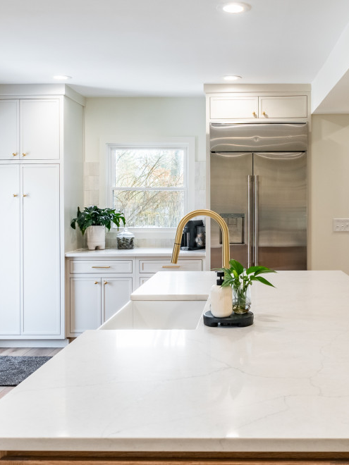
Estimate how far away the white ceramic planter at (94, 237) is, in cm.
513.3
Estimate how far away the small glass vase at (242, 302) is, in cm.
186.9
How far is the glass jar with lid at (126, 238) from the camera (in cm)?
527.7
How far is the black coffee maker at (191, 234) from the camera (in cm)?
512.1
